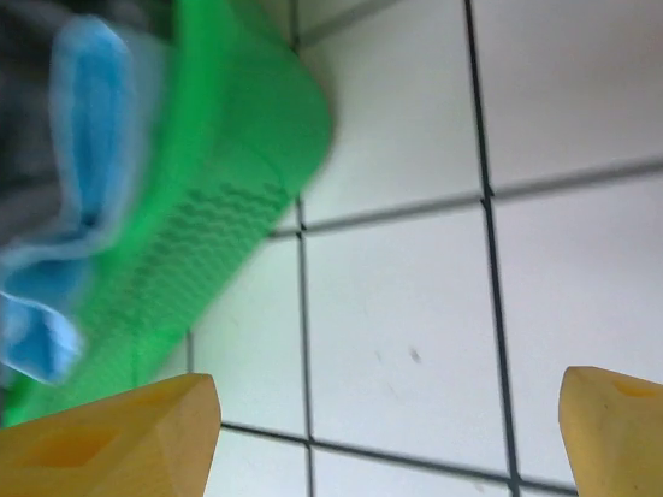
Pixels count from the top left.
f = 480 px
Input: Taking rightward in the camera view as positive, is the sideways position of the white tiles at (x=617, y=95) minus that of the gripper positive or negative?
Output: Positive.
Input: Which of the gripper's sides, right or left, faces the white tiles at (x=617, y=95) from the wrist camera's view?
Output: Right.
